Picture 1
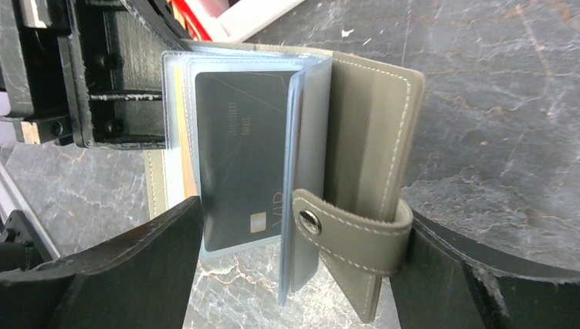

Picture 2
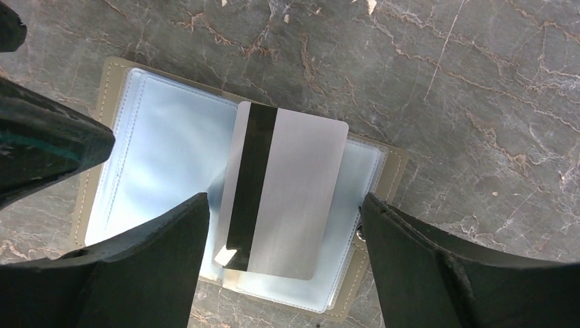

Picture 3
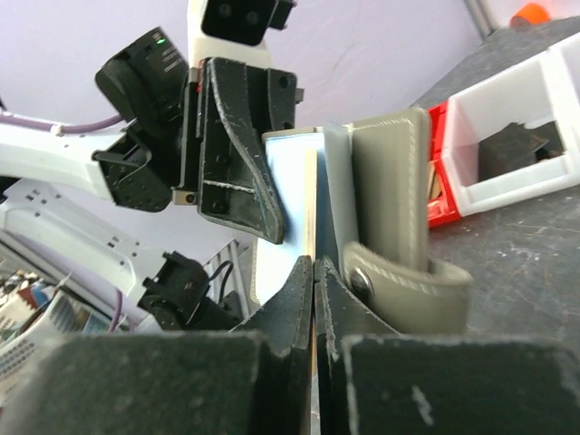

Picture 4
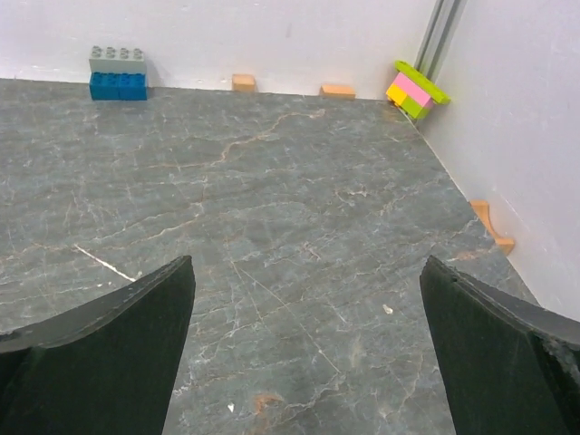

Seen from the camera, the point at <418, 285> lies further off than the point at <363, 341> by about 0.05 meters.
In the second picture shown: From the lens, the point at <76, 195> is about 0.16 meters away.
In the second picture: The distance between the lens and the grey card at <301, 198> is 0.15 meters.
